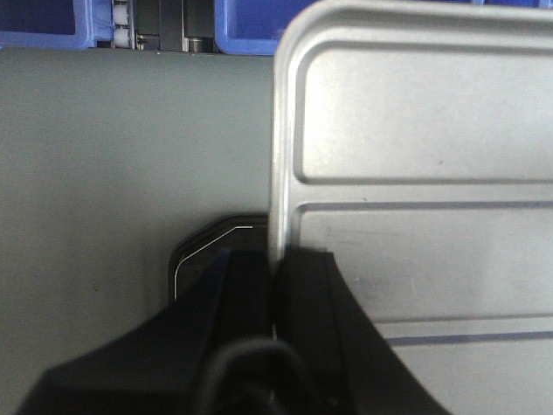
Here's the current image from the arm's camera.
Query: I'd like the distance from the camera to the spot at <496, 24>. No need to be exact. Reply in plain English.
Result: From the look of it, the spot at <496, 24> is 12 cm from the camera.
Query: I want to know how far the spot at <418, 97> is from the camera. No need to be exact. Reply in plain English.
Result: The z-distance from the camera to the spot at <418, 97> is 13 cm.
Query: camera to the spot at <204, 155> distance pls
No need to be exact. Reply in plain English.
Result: The distance between the lens and the spot at <204, 155> is 89 cm.
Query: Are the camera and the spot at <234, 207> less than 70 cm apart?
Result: No.
